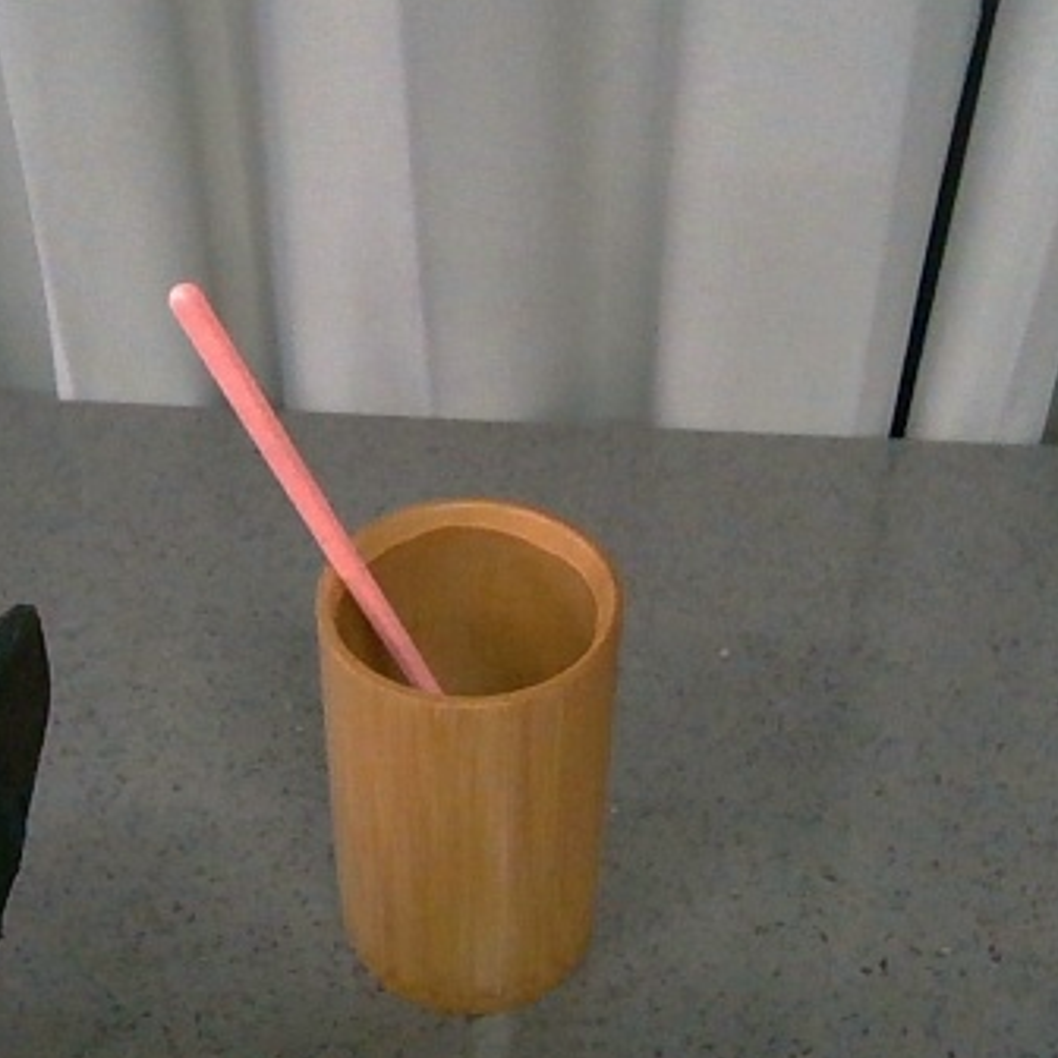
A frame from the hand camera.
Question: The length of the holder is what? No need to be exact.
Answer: Around 0.15 m

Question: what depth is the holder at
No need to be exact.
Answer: Around 0.30 m

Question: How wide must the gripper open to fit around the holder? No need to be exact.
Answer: Around 0.08 m

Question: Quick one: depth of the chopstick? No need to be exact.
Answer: Around 0.32 m

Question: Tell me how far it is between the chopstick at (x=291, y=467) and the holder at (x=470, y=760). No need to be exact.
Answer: Around 0.08 m

